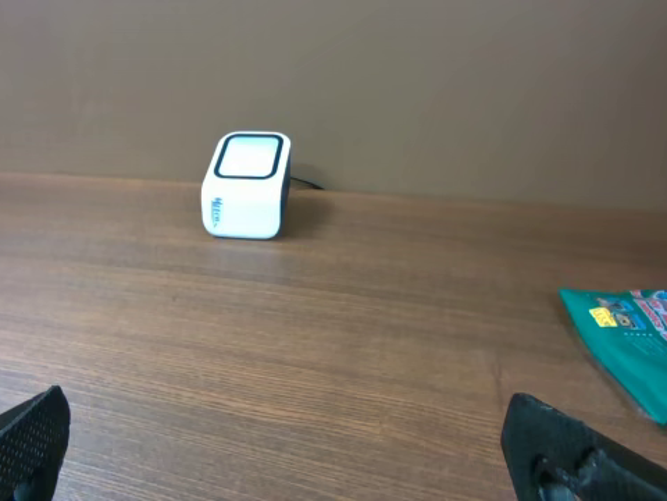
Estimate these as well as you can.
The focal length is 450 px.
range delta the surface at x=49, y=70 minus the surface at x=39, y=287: 17 centimetres.
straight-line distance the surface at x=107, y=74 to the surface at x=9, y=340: 39 centimetres.
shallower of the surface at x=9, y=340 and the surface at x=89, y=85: The surface at x=9, y=340.
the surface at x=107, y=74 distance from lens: 58 centimetres.
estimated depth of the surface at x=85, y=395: 30 centimetres.
